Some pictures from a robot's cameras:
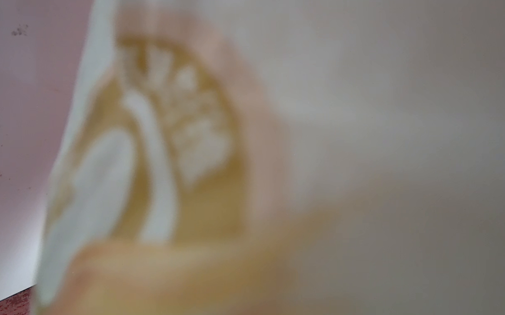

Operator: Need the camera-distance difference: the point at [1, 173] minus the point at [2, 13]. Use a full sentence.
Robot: The difference in camera distance, the point at [1, 173] minus the point at [2, 13], is 2.7 inches.
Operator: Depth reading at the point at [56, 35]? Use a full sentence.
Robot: Seen from the camera, the point at [56, 35] lies at a depth of 5.9 inches.
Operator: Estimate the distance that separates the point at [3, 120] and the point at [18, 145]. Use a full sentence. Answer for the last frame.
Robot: A string stretched from the point at [3, 120] to the point at [18, 145] would measure 1.2 inches.
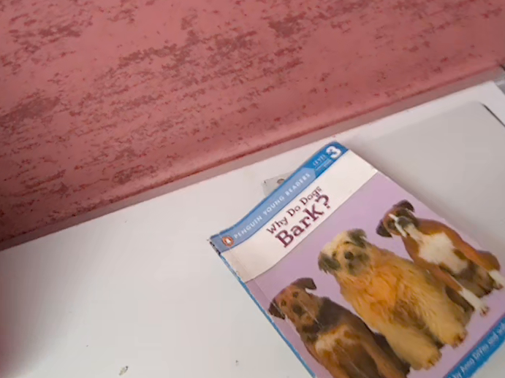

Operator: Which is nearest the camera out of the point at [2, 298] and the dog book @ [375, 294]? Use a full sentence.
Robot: Of the point at [2, 298] and the dog book @ [375, 294], the shallower in depth is the dog book @ [375, 294].
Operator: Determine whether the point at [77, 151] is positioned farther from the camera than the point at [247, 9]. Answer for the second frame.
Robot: Yes
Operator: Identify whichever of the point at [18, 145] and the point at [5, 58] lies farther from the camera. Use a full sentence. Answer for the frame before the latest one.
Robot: From the camera's viewpoint, the farther of the point at [18, 145] and the point at [5, 58] is the point at [18, 145].
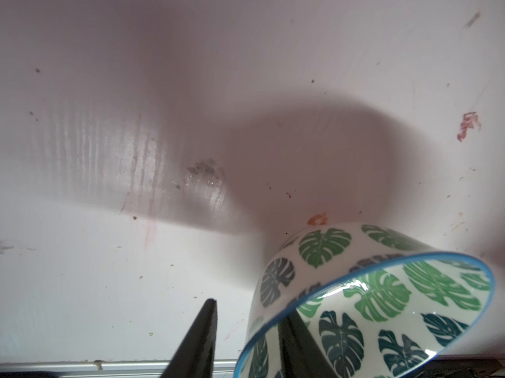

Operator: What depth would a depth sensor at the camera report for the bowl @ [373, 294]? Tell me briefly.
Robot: The bowl @ [373, 294] sits 5.7 inches from the camera.
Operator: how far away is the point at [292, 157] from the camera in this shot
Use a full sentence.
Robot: Looking through the camera, the point at [292, 157] is about 4.2 inches away.
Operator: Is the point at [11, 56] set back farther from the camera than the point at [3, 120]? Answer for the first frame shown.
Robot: No
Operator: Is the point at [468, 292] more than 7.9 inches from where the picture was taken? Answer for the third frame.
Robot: No
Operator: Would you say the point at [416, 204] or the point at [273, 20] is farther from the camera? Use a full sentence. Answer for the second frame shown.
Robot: Of the point at [416, 204] and the point at [273, 20], the one with the larger depth is the point at [273, 20].
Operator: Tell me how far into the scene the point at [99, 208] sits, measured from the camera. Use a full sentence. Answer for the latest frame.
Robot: The point at [99, 208] lies at roughly 3.9 inches from the camera.
